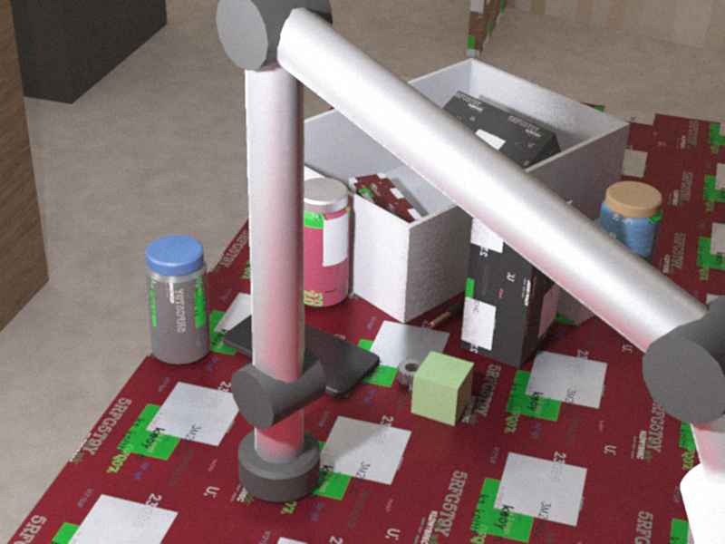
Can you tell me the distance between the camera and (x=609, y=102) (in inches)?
144.53

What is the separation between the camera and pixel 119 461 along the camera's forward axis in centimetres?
107.7

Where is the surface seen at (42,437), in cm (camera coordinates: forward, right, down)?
(229.4, -62.5, 32.3)

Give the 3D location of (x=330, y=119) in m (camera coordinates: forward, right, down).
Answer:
(1.432, -0.039, -0.186)

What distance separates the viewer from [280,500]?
40.66 inches

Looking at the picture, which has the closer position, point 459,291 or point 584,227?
point 584,227

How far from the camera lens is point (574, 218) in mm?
713

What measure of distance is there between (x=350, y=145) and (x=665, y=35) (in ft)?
9.587

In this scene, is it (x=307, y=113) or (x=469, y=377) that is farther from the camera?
(x=307, y=113)

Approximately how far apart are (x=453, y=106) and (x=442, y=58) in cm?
250.6

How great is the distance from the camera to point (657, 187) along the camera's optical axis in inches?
60.87

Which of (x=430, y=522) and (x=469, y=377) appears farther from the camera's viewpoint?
(x=469, y=377)

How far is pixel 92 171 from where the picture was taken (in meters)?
3.200

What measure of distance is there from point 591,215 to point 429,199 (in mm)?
204

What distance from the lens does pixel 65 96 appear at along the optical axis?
3536 millimetres

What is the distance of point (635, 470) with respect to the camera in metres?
1.088

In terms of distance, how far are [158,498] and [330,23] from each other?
45.8 centimetres

